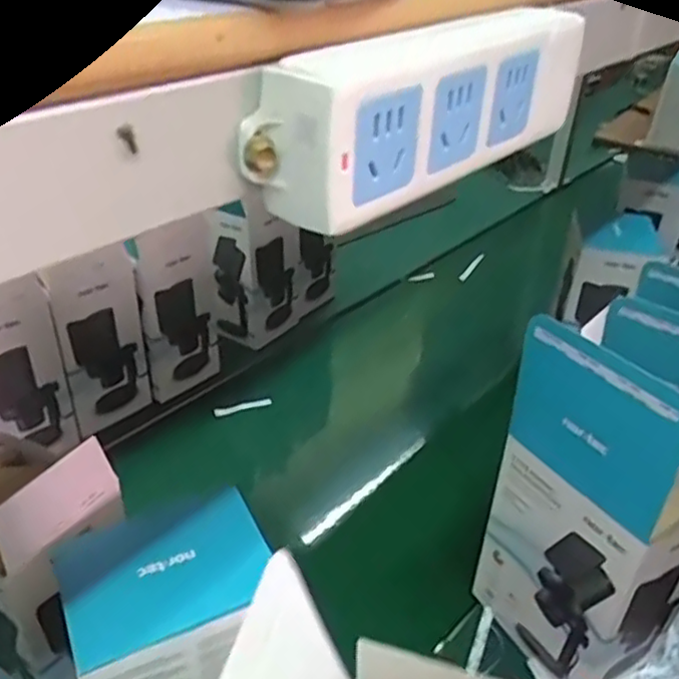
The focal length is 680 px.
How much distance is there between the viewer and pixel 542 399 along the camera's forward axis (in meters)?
0.56

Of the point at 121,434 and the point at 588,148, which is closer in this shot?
the point at 121,434

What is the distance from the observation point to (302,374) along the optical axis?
4.346 ft

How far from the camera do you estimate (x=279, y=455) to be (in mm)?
1443

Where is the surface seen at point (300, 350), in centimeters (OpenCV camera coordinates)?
(-7.5, 2.1, 128.4)

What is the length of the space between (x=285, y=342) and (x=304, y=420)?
0.27 metres

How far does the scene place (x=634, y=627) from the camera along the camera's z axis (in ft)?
2.11

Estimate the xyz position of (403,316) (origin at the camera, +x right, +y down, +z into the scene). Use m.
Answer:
(0.194, -0.070, 2.049)

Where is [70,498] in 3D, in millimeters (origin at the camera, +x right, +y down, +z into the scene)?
(-205, 122, 511)

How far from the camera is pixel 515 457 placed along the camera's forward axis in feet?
2.02

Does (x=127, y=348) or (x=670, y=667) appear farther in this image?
(x=127, y=348)

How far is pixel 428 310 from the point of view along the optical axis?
199.7cm

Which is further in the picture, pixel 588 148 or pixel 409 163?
pixel 588 148

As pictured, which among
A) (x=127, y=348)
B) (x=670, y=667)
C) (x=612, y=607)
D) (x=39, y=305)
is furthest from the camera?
(x=127, y=348)

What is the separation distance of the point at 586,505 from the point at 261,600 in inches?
13.04

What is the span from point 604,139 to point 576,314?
3.055 ft

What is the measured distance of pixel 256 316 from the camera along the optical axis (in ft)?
3.51

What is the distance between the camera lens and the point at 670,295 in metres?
0.65

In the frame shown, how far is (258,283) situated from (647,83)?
57.69 inches

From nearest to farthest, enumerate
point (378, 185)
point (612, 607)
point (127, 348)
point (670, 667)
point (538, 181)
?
1. point (378, 185)
2. point (612, 607)
3. point (670, 667)
4. point (127, 348)
5. point (538, 181)

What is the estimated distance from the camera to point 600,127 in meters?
1.76

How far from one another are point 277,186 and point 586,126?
1.82 metres

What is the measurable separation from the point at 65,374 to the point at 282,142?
0.73 m
